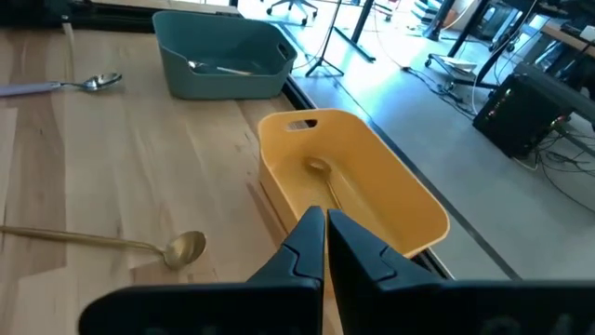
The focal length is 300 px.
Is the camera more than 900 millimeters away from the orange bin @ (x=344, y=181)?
no

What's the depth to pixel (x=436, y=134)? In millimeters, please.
approximately 2362 millimeters

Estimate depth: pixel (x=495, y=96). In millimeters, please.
approximately 2510 millimeters

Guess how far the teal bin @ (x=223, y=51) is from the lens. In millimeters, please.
approximately 545 millimeters

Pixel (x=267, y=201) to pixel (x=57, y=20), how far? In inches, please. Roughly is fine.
approximately 18 inches

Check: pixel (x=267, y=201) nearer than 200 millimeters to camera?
no

